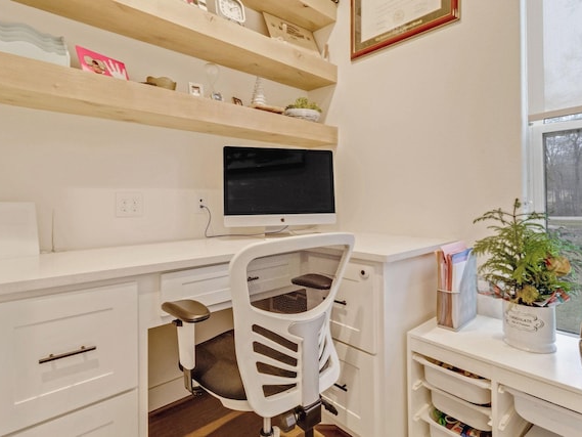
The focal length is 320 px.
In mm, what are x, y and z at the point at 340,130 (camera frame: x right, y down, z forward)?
(339, -605, 2203)

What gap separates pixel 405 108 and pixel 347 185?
0.60 m

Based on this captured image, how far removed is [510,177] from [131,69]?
1.88 metres

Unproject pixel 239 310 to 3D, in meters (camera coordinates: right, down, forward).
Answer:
(-0.14, 0.25, 0.88)

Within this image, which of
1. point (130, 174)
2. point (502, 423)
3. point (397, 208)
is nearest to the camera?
point (502, 423)

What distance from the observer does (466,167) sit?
5.24 ft

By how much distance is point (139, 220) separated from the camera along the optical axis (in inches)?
63.9

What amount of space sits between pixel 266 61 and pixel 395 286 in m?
1.44

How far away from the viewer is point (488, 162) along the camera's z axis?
1522 mm

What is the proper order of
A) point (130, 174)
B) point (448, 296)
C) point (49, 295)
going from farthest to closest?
point (130, 174)
point (448, 296)
point (49, 295)

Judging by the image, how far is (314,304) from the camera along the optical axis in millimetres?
1027

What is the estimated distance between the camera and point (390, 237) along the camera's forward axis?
1764 mm

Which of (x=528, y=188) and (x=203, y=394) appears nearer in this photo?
(x=203, y=394)

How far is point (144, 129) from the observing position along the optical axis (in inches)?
64.3

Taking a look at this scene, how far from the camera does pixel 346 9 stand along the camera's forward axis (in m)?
2.14

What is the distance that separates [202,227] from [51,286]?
972 millimetres

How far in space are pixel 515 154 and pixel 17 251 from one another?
209 centimetres

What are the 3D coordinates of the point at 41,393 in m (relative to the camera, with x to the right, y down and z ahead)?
(-0.69, 0.48, 0.89)

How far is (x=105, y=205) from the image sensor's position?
152cm

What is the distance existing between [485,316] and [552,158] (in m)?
0.79

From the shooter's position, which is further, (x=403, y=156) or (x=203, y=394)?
(x=403, y=156)

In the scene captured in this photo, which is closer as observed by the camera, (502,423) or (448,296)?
(502,423)

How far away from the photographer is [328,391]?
1513 mm
